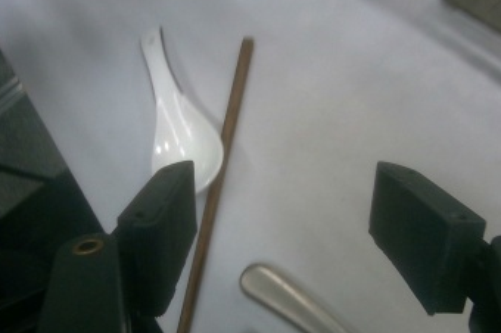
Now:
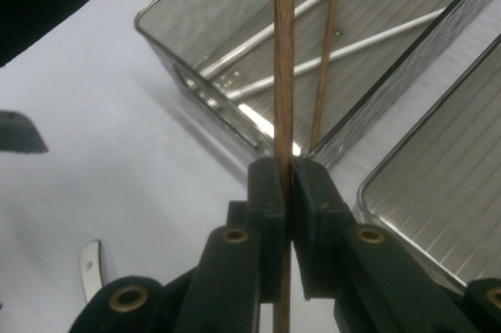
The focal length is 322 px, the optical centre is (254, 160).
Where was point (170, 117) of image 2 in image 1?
out of view
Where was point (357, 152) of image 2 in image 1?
out of view
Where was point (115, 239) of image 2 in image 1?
[178, 26]
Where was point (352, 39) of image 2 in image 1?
out of view
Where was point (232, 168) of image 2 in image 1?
out of view
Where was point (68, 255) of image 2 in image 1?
[128, 43]
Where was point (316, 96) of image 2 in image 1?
out of view
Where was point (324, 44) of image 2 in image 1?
out of view
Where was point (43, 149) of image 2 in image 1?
out of view
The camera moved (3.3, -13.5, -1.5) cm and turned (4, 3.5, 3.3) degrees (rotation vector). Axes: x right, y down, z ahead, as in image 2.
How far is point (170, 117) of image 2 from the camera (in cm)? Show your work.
Same point in image 1: out of view, so can't triangulate
Estimated depth ≈ 27.2 cm
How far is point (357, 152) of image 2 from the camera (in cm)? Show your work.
Same point in image 1: out of view, so can't triangulate
Estimated depth ≈ 23.8 cm
